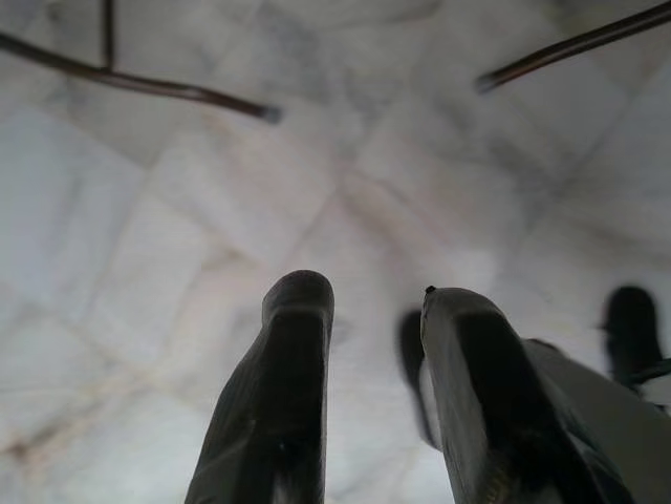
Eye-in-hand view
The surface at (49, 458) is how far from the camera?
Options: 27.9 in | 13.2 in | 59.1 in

27.9 in

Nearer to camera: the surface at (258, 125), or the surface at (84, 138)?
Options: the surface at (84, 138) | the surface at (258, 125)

the surface at (258, 125)

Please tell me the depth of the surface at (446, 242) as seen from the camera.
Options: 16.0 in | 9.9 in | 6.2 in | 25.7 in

25.7 in

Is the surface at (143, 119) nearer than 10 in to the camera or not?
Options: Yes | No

No

